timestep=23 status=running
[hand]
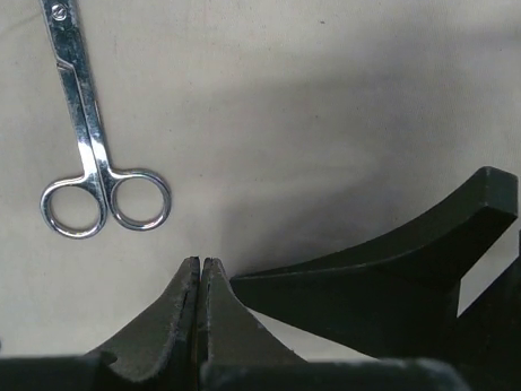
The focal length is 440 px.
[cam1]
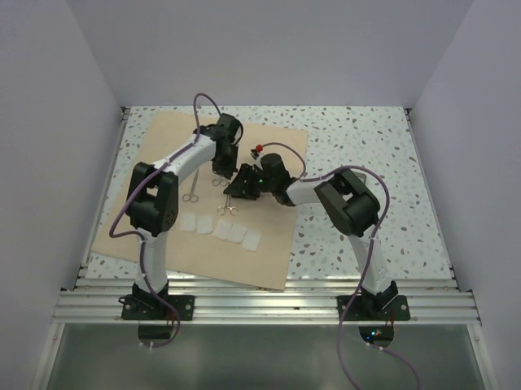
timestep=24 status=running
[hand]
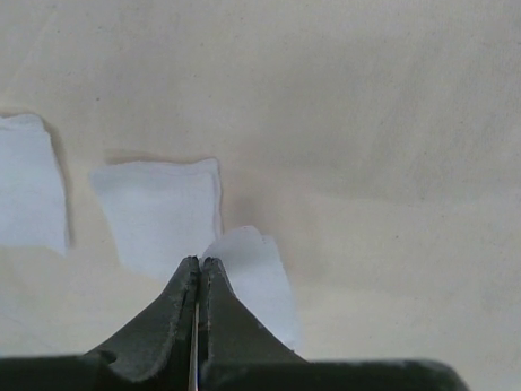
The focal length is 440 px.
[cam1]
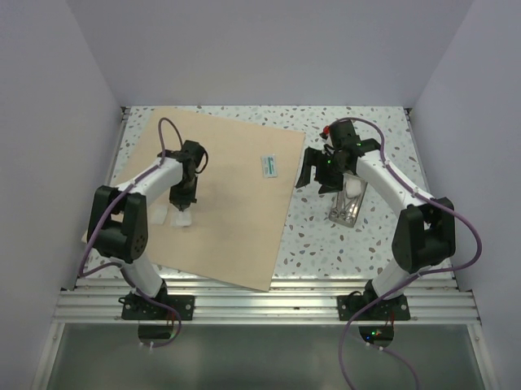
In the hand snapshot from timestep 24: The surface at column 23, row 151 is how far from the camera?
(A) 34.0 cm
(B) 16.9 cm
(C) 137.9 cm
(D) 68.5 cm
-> B
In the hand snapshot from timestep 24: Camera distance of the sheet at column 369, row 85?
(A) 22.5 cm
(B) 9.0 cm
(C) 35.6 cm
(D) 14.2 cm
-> D
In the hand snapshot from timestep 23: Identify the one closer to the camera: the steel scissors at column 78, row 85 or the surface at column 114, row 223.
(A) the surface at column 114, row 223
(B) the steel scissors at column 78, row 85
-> B
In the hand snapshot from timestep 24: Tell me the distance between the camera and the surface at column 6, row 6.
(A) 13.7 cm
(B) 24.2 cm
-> A
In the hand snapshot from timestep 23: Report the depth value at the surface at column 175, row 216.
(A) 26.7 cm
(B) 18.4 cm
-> B
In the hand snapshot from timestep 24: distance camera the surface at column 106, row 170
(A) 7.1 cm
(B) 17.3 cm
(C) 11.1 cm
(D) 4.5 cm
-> B
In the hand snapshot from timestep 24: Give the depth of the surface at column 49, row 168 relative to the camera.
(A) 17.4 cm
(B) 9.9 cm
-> A
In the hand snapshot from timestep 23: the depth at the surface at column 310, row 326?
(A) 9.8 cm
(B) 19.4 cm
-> B
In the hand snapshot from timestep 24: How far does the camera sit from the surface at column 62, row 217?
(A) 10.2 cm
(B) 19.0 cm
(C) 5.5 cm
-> B
